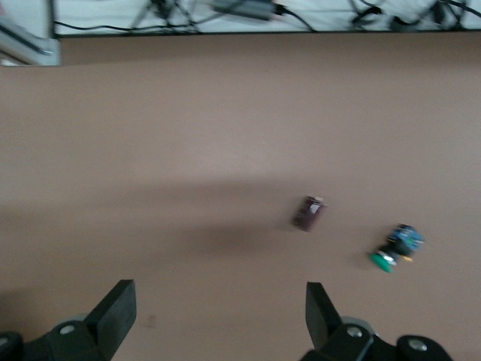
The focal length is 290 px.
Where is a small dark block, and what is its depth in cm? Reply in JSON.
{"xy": [309, 213], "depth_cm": 44.9}
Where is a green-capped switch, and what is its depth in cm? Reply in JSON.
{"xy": [396, 248], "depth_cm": 45.6}
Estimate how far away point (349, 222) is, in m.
0.473
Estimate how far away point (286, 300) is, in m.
0.479
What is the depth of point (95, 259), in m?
0.468
